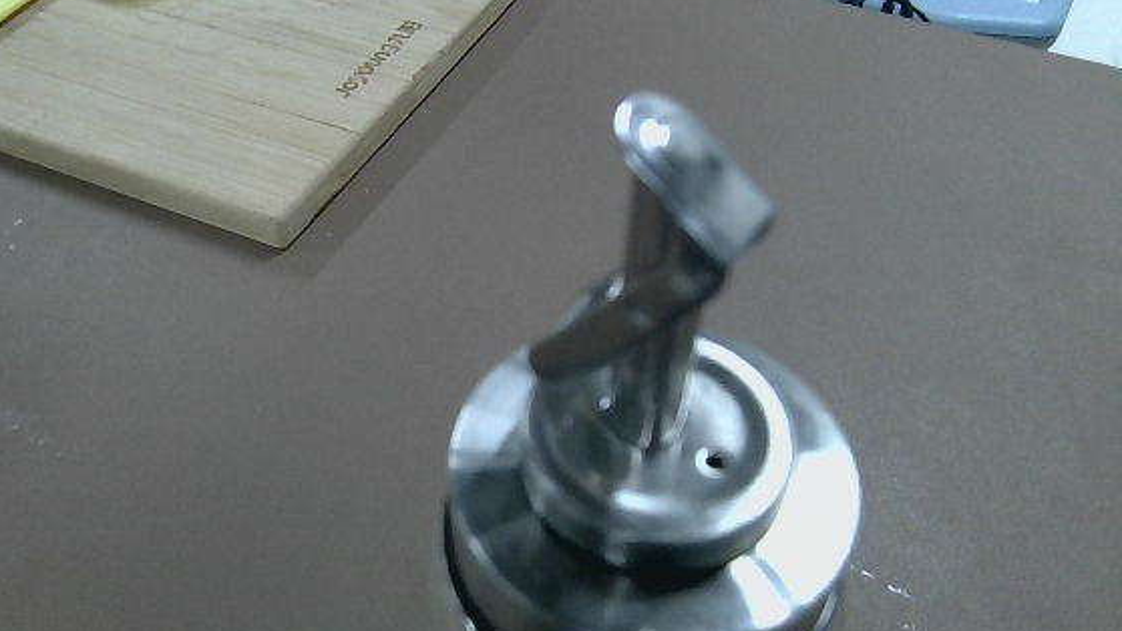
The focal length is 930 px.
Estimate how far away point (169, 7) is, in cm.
47.8
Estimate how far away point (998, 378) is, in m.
0.330
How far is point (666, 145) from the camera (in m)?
0.087
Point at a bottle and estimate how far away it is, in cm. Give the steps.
Location: (650, 525)
Endpoints: (449, 468), (859, 512)
Size in pixels = √((859 - 449)² + (512 - 468)²) = 412 px
True size ≈ 4.9 cm
Depth = focal length × true size / size in pixels = 930 × 4.9 / 412 = 11.1 cm
